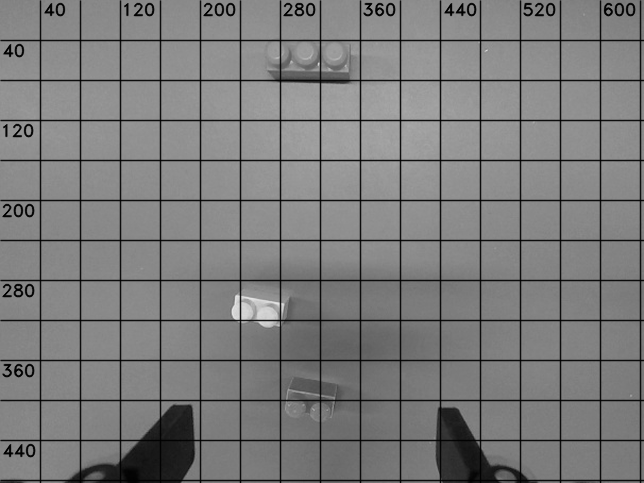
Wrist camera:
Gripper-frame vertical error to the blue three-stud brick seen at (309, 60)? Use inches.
up: 10.0

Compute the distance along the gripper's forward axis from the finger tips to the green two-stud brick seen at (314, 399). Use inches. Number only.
13.8

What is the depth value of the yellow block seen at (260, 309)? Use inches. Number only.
19.9

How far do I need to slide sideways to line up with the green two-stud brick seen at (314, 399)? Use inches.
left: 1.1

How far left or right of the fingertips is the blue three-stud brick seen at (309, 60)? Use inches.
left: 1.1

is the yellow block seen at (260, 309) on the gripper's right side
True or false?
False

